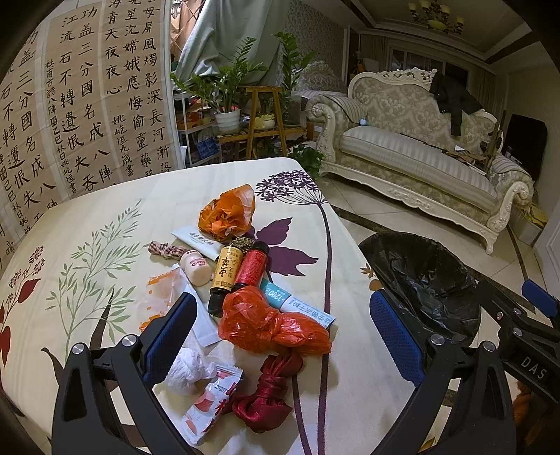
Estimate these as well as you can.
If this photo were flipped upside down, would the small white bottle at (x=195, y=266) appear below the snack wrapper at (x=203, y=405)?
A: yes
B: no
A: yes
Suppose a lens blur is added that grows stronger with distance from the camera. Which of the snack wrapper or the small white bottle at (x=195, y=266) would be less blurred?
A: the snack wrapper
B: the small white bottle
A: the snack wrapper
